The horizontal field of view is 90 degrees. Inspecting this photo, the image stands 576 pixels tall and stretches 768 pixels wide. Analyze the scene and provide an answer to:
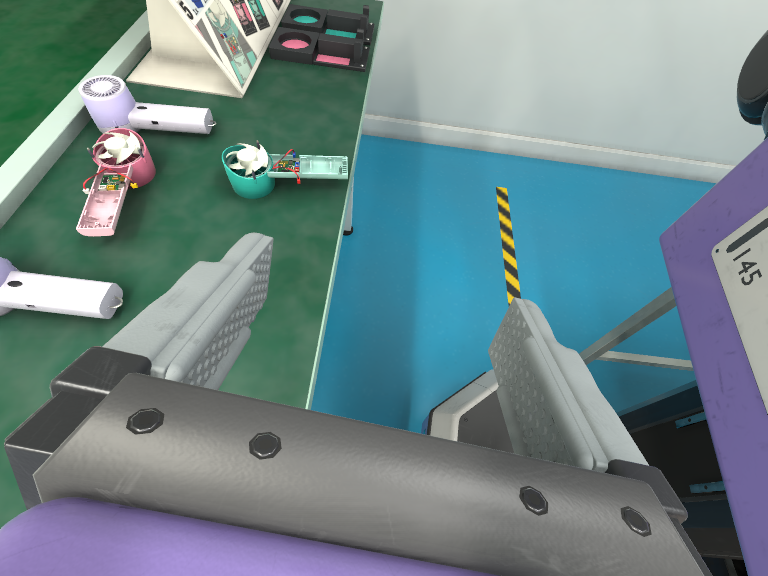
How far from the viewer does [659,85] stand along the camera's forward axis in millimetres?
1515

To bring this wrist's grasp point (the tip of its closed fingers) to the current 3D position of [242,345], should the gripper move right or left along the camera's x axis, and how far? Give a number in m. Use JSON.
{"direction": "left", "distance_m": 0.048}

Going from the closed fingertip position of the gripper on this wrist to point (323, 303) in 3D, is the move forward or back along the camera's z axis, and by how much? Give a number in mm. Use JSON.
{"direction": "forward", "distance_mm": 292}

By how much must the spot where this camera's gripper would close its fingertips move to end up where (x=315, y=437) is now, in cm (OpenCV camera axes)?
(-1.3, 2.0, -9.3)

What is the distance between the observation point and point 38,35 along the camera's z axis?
2.214 ft

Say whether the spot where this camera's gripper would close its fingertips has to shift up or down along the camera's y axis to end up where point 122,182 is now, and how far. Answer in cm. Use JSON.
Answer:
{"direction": "up", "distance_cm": 13.4}

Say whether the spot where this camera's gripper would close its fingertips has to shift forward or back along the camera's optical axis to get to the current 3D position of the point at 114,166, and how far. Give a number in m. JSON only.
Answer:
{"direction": "forward", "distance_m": 0.326}

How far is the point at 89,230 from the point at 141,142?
0.153 metres

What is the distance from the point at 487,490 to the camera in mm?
60

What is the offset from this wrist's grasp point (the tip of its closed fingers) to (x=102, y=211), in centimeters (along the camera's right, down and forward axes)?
(-33.5, -9.4, 29.8)

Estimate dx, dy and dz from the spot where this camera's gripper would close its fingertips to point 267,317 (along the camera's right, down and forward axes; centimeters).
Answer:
(-13.3, 2.9, 27.5)

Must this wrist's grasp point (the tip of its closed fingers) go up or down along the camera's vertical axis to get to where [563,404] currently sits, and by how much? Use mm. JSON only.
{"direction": "down", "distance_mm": 27}

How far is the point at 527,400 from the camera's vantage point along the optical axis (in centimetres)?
12.0

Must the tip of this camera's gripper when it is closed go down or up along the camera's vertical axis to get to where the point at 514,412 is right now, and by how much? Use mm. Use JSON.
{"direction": "down", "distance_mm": 37}

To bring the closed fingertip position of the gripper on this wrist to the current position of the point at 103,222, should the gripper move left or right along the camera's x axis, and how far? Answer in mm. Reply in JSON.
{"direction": "left", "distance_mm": 328}

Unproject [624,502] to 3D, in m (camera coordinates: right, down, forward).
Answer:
(0.041, 0.037, 0.065)

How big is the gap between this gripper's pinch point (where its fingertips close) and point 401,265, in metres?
1.266

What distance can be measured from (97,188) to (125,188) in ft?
0.098

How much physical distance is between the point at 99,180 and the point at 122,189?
0.041 m

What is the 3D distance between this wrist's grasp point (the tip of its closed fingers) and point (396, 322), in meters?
1.139
